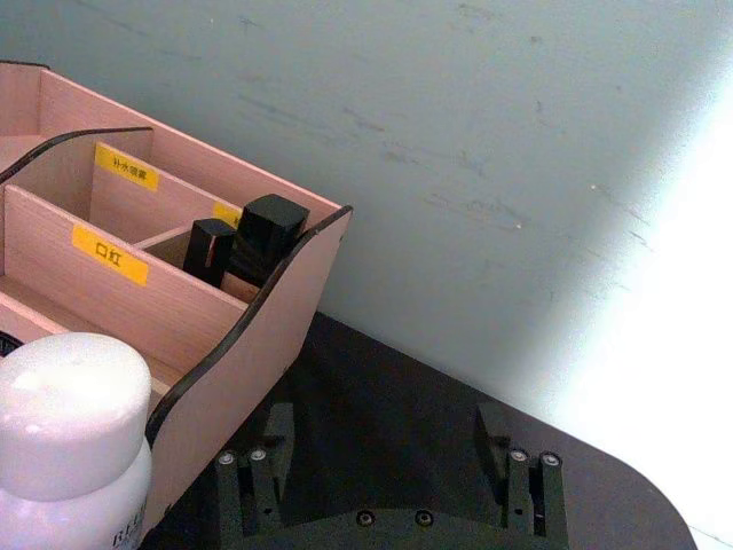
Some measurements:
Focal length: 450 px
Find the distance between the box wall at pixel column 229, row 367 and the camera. 8.7 inches.
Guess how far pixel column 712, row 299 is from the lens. 14.1 inches.
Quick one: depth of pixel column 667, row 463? 16.4 inches.
